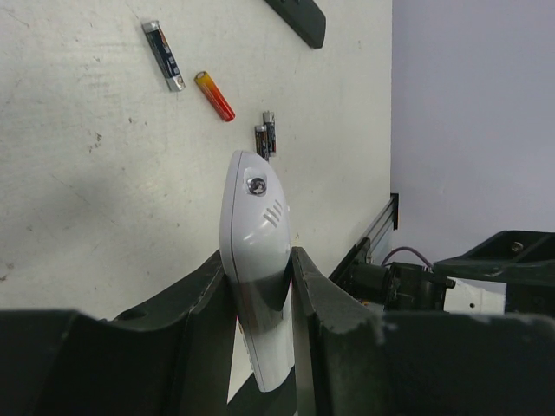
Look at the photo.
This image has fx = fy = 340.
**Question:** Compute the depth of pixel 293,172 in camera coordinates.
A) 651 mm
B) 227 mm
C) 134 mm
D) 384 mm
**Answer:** D) 384 mm

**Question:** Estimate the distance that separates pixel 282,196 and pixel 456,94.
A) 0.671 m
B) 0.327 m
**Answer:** A) 0.671 m

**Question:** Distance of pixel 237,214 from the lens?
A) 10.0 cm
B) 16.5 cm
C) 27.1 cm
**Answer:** A) 10.0 cm

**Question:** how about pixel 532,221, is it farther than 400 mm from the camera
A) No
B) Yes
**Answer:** B) Yes

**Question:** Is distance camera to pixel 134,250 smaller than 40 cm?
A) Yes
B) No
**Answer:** A) Yes

